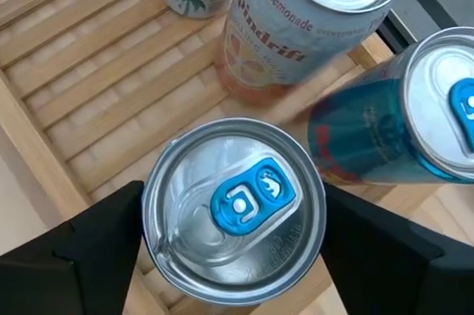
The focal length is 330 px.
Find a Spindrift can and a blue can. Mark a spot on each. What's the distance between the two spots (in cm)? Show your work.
Spindrift can: at (302, 23), depth ≈ 13.2 cm
Blue can: at (428, 118), depth ≈ 10.6 cm
Gap in the image plane ≈ 5.2 cm
Depth gap = 13.2 − 10.6 = 2.6 cm
Straight-line distance = √(gap in the image plane² + depth gap²) = √(5.2² + 2.6²) = 5.8 cm
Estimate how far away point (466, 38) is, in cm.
11.0
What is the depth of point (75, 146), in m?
0.223
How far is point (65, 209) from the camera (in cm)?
20.3
